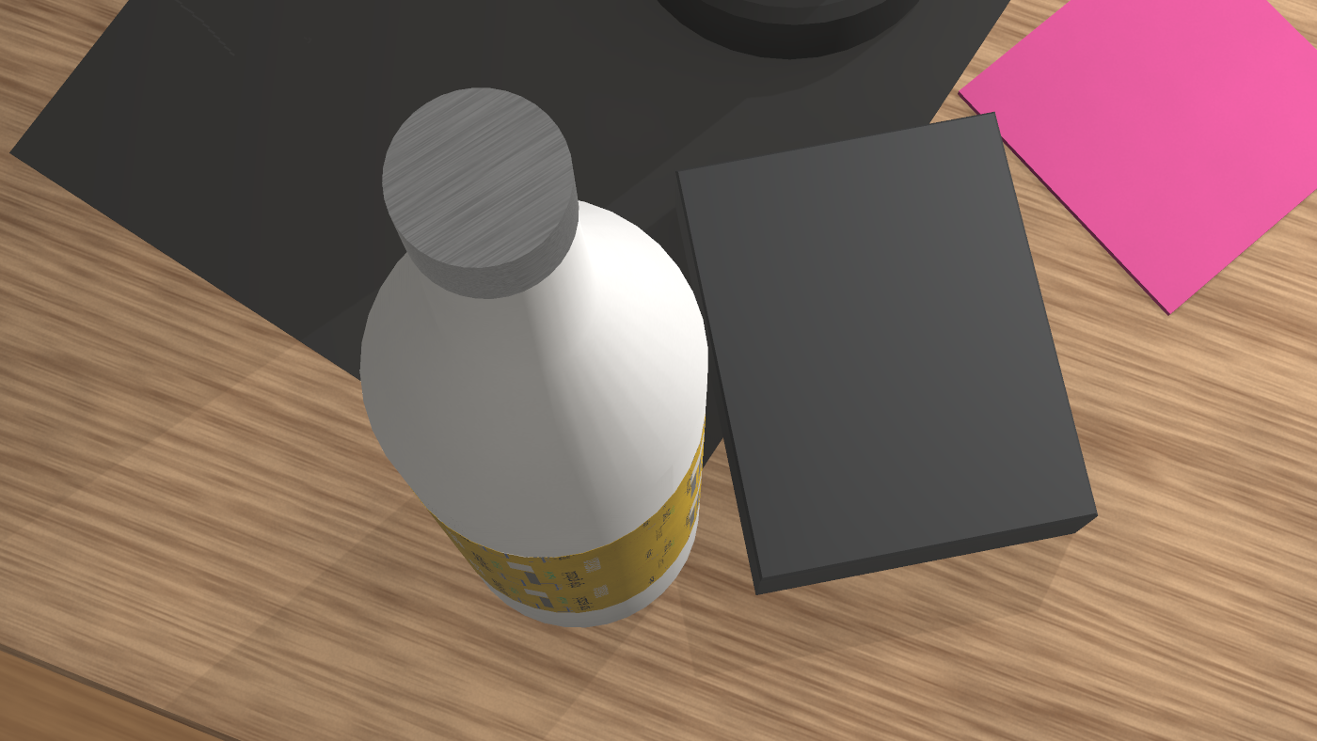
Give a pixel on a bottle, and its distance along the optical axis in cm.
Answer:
(534,366), 34.1 cm

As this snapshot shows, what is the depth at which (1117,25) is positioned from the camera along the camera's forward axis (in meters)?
0.614

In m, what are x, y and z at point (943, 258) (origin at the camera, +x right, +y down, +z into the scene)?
(0.087, -0.035, 0.561)

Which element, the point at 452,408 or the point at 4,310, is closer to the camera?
the point at 452,408

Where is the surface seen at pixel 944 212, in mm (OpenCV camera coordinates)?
(88, -49, 564)

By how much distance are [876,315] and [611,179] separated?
10.6 cm

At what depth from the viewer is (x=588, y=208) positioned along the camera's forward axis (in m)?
0.396

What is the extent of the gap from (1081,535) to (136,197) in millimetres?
327

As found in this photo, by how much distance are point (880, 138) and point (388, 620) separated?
215 mm

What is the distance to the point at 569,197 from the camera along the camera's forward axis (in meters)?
0.285

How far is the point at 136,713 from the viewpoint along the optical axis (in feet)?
4.736

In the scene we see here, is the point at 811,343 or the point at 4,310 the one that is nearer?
the point at 811,343

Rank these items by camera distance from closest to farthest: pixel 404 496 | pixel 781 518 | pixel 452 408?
1. pixel 452 408
2. pixel 781 518
3. pixel 404 496

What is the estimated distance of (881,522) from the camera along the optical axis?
21.28 inches

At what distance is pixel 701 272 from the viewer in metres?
0.560

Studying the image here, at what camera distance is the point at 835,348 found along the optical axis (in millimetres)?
554

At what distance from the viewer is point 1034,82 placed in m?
0.609
